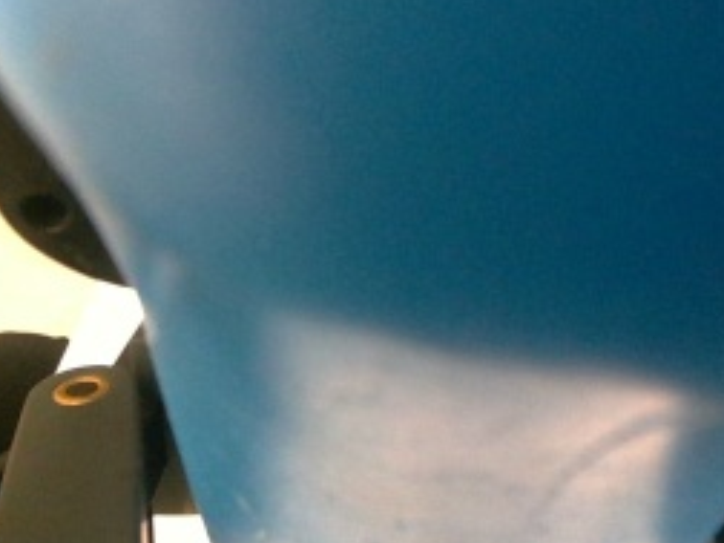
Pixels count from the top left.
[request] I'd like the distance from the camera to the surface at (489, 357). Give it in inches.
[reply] 2.1 inches
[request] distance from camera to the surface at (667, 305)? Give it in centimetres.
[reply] 4.9 centimetres
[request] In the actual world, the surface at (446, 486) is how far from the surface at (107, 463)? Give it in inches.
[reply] 1.4 inches
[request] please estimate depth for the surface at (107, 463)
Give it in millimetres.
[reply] 66 millimetres
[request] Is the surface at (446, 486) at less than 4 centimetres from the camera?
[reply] no
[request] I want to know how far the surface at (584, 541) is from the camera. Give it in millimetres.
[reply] 72 millimetres
